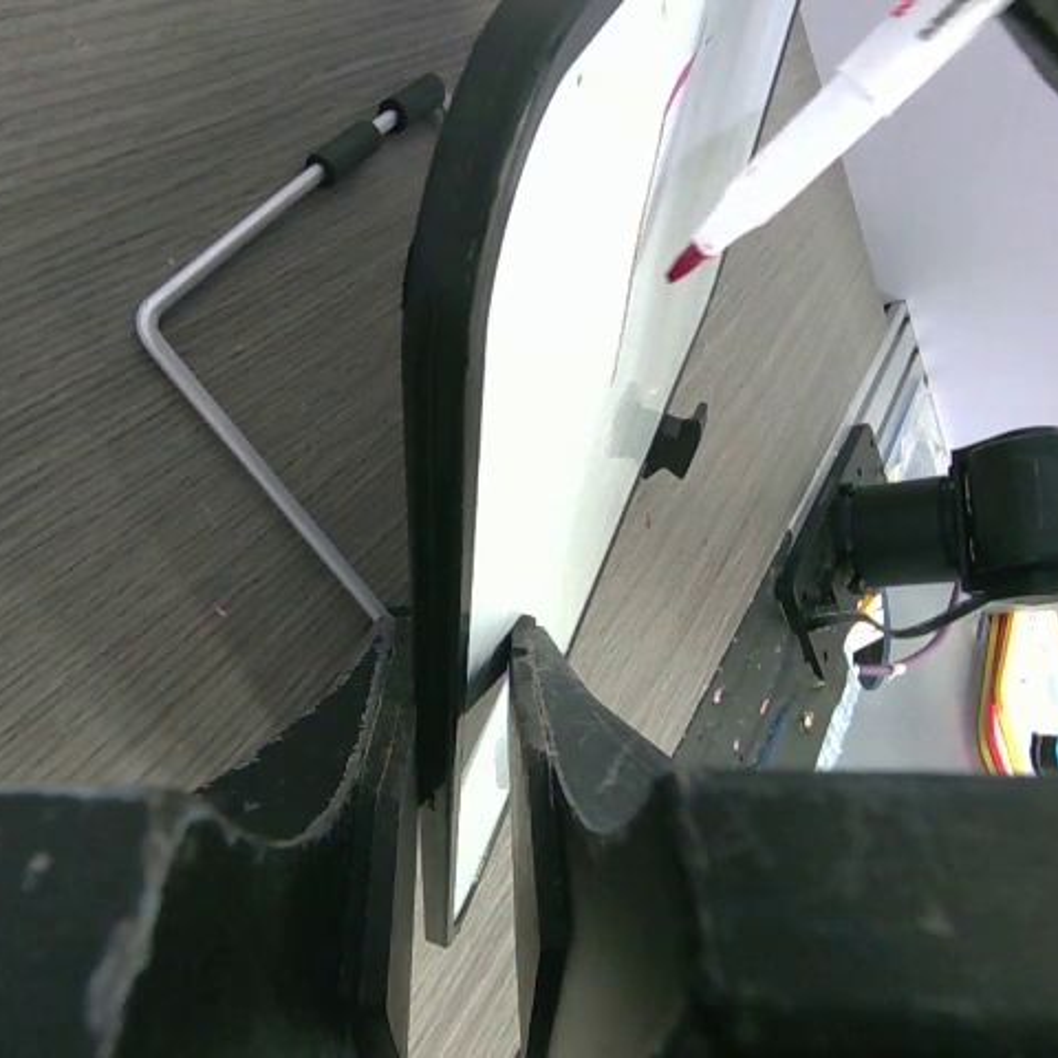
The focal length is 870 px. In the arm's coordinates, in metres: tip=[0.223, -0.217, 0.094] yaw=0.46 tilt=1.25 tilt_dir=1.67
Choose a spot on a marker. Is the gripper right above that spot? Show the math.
Marker: at (922, 34)
Going straight down, the gripper lands at: (206, 663)
Error right in the picture: about 0.004 m
Error up in the picture: about 0.075 m
Picture right, in the arm's axes = (cos(yaw), sin(yaw)) = (cos(0.46), sin(0.46)) = (0.896, 0.444)
Picture up, in the arm's axes = (-sin(yaw), cos(yaw)) = (-0.444, 0.896)
Move = error right * picture right + error up * picture up = 0.004 * (0.896, 0.444) + 0.075 * (-0.444, 0.896) = (-0.030, 0.069) m
New position = tip + move = (0.223, -0.217) + (-0.030, 0.069) = (0.193, -0.148) m
Distance to move = sqrt((-0.030)^2 + 0.069^2) = 0.075 m
Lined up (within 0.02 m)? 0.075 >= 0.02, so no
